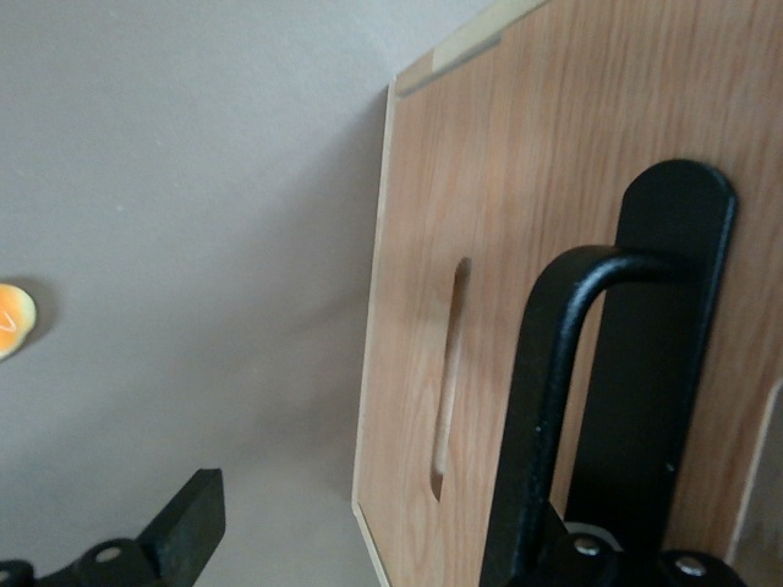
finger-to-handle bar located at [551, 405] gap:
0.08 m.
